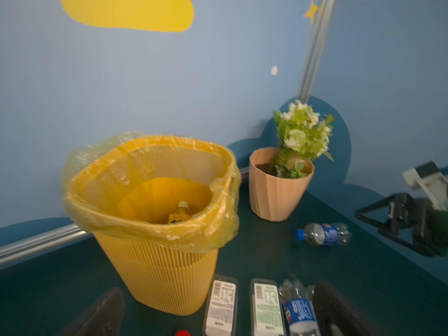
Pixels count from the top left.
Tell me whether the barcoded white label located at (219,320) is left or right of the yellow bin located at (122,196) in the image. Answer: right
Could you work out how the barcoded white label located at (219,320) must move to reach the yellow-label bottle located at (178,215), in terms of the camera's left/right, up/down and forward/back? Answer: left by 4 inches, up by 7 inches, forward by 2 inches
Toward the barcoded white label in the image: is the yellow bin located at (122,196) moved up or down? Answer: down
